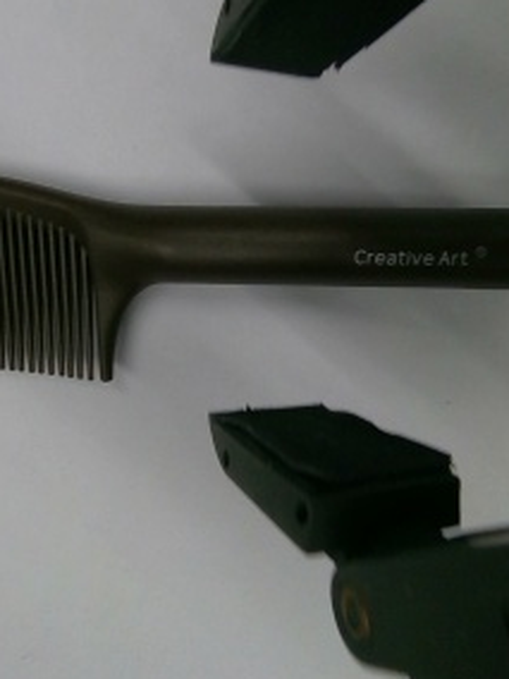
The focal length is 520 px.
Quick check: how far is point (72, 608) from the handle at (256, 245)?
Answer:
About 0.118 meters.
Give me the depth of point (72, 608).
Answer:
0.157 meters or so.
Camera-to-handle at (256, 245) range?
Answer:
Estimated at 0.118 meters.
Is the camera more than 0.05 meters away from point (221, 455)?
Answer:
yes
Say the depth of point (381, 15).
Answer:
That's 0.077 meters.
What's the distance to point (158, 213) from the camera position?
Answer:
Point (158, 213) sits about 0.119 meters away.
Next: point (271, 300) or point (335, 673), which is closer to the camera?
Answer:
The nearer one is point (271, 300).
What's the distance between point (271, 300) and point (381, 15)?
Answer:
Best guess: 0.074 meters.
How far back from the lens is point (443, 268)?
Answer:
0.114 meters from the camera.
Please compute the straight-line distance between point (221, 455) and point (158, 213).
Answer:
0.057 meters
